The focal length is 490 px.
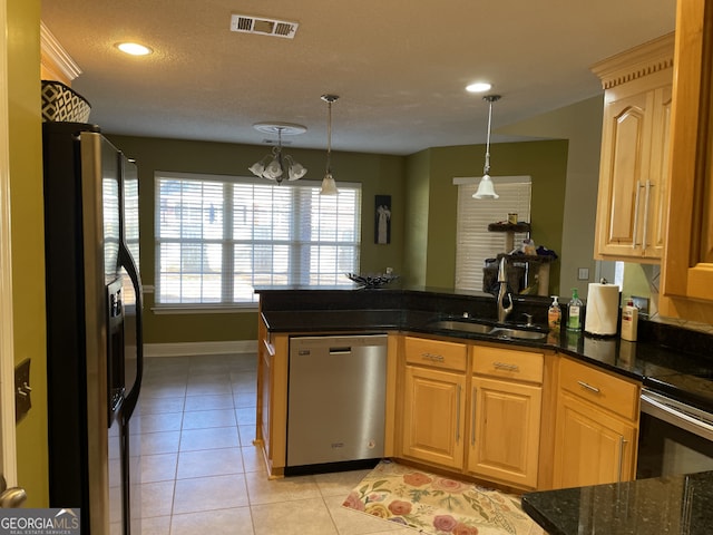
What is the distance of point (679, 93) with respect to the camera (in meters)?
0.91

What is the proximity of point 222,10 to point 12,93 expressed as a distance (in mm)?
1273

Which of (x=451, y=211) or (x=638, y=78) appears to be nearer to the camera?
(x=638, y=78)

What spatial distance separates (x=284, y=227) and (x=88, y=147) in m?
4.51

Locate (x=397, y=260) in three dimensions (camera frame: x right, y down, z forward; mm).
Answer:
(518, -92, 6297)

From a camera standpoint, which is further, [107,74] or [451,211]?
[451,211]

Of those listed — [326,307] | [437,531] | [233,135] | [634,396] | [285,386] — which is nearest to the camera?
[634,396]

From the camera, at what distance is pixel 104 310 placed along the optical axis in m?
1.45

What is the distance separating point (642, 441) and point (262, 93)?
3006 millimetres

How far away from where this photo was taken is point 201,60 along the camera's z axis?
9.22 ft

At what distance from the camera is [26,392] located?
1.24 meters

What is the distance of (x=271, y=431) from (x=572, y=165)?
3.79 metres

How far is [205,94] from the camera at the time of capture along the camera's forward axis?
11.5 ft

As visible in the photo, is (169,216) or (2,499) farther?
(169,216)

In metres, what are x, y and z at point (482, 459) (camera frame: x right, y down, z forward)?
(0.72, 1.09, 2.80)

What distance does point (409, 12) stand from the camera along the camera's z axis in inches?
84.8

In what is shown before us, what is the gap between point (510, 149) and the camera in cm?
510

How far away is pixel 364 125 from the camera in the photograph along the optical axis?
4438mm

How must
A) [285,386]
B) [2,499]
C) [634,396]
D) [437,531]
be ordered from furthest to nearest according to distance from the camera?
[285,386] > [437,531] > [634,396] > [2,499]

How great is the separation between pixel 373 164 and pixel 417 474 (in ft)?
13.2

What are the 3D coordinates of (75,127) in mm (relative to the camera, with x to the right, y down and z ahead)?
(-803, -399, 1412)

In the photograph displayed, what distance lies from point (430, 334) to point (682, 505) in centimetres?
193

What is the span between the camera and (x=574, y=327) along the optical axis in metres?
2.95
